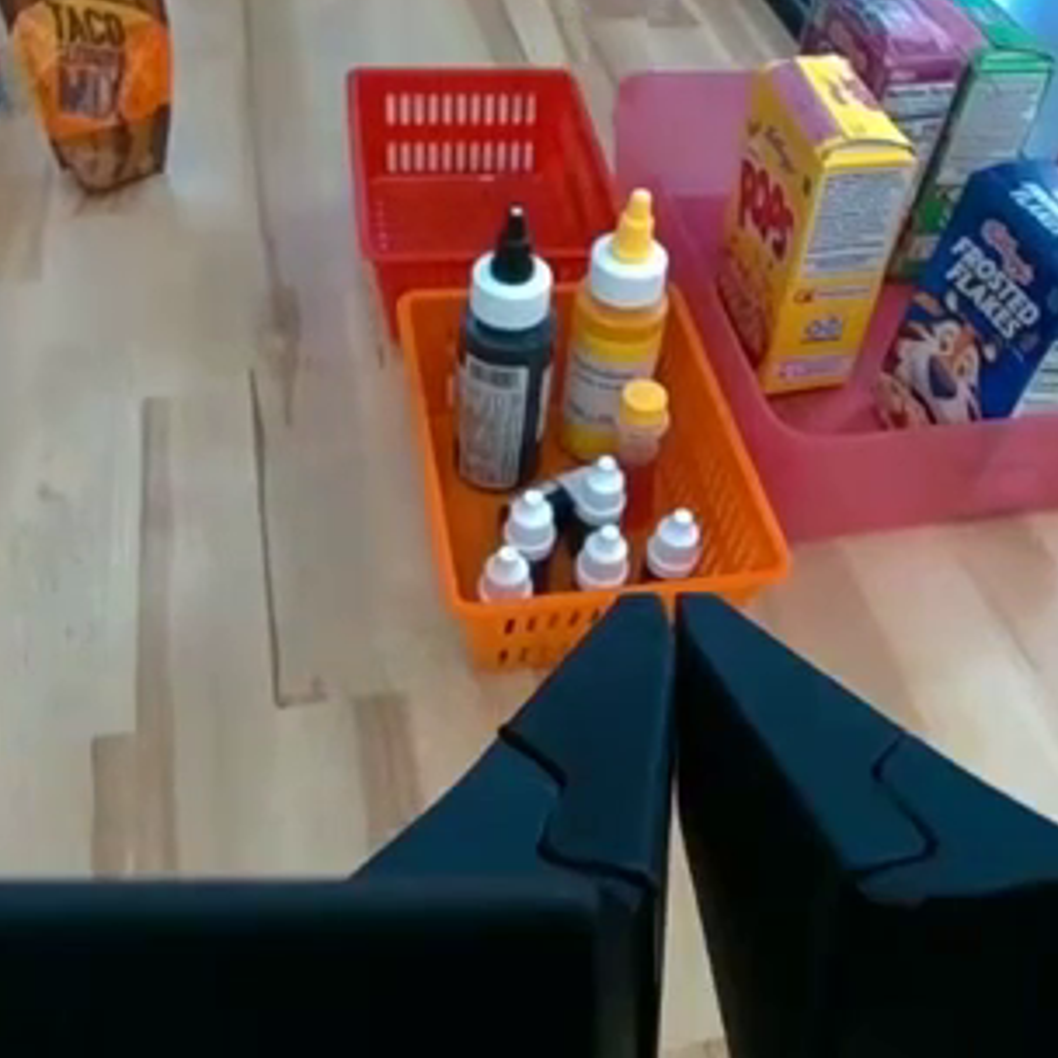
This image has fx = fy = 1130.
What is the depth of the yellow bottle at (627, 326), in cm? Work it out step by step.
Physical size: about 3.1 cm
Edges: (576, 317), (662, 333)
Apparent size = sqrt((662 - 576)^2 + (333 - 317)^2) = 87 px
Distance from the camera = focal length * physical size / apparent size = 1130 * 3.1 / 87 = 40.3 cm
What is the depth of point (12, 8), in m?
0.508
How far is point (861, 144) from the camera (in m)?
0.415
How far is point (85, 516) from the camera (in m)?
0.420
